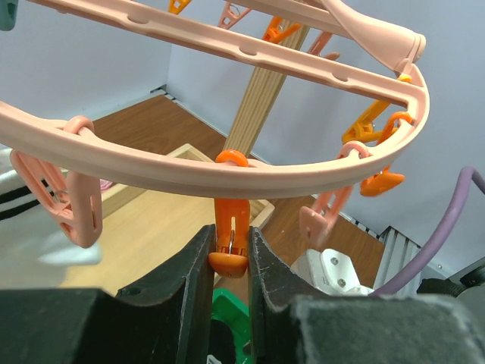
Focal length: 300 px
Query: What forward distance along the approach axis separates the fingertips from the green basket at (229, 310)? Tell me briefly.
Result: Approximately 0.071m.
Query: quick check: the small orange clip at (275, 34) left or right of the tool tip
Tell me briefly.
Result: Right.
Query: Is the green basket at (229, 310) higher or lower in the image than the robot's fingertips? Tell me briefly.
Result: The green basket at (229, 310) is lower in the image.
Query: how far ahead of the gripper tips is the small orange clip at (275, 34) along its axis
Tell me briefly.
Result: 0.295m or so.
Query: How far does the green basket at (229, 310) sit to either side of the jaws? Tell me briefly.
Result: Estimate: 0.017m left.
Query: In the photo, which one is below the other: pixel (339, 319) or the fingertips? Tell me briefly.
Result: Pixel (339, 319) appears below the fingertips in the photo.
